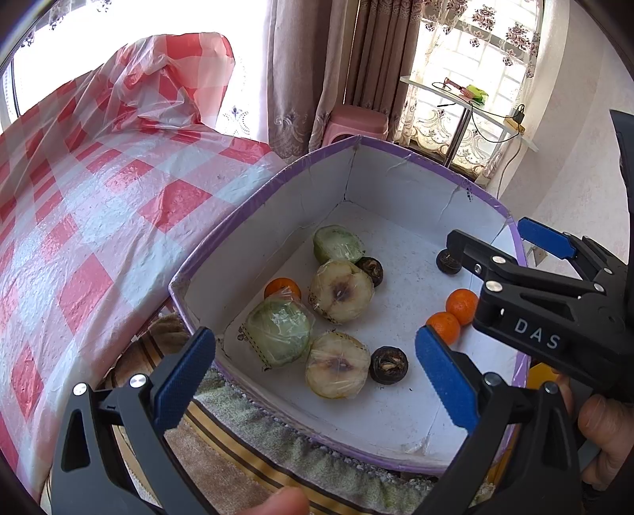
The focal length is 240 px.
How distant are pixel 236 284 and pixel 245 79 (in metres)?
0.996

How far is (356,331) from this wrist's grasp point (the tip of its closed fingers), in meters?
0.134

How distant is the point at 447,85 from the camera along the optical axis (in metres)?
0.933

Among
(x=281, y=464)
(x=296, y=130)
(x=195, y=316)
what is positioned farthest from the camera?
(x=296, y=130)

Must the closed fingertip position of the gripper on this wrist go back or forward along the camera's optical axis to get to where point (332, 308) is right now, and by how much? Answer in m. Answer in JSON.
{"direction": "forward", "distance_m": 0.110}

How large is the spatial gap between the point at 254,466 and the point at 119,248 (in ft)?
0.602

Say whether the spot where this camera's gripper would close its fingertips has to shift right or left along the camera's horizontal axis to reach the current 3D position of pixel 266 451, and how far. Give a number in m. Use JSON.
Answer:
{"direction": "left", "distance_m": 0.025}

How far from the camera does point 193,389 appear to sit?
0.253 ft

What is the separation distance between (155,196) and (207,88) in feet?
0.769

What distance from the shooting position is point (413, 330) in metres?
0.256

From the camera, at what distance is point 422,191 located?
0.311 metres

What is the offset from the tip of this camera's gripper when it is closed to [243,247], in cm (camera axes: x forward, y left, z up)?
(7.4, 6.2, 4.6)

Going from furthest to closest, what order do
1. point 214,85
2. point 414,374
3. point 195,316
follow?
point 214,85 → point 414,374 → point 195,316

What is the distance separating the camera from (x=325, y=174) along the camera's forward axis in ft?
0.942

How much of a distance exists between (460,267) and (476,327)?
259mm

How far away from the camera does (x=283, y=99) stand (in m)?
0.869

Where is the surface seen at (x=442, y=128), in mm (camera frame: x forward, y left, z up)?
(1362, -884, 929)

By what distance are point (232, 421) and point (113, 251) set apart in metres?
0.160

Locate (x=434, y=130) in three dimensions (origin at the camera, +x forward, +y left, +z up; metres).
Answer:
(1.409, -0.844, 0.928)

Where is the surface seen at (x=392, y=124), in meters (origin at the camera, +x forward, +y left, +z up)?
(1.275, -0.469, 0.835)

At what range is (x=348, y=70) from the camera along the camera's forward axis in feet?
3.586

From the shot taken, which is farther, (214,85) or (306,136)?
(306,136)

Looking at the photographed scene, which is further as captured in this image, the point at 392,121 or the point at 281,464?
the point at 392,121

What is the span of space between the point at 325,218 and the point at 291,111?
0.828 metres

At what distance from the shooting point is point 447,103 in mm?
1210

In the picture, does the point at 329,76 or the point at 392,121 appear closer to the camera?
the point at 329,76

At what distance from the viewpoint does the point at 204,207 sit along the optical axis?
18.6 cm
